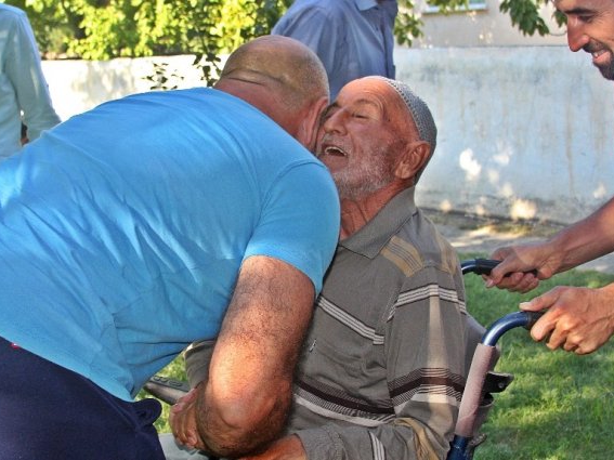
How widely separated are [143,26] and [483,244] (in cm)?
400

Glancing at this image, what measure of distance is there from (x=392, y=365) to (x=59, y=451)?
1.05m

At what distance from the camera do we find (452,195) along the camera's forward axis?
448 inches

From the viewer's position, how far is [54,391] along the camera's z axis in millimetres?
2162

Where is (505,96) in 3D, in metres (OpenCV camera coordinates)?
(1.86, -1.25, 10.84)

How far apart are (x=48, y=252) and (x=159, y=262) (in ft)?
0.71

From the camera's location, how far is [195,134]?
7.87 feet

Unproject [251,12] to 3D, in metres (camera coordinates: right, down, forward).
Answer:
(-0.34, -1.35, 7.15)

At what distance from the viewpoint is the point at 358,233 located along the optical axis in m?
3.22

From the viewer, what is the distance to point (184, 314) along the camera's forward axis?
235 centimetres

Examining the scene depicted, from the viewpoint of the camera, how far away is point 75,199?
2.27 m

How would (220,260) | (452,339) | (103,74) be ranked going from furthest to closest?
(103,74), (452,339), (220,260)

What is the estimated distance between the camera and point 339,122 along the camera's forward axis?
353 cm

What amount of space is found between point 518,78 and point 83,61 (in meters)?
6.27

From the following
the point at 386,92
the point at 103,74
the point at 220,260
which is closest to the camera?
the point at 220,260

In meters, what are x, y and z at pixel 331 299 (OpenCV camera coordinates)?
(0.07, 0.19, 3.18)

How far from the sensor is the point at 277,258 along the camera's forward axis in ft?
7.52

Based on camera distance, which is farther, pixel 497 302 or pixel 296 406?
pixel 497 302

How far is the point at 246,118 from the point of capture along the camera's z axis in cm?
250

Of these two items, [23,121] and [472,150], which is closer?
[23,121]

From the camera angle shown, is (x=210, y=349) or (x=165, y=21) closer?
(x=210, y=349)

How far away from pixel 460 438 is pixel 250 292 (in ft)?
2.58

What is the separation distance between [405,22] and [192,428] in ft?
32.3
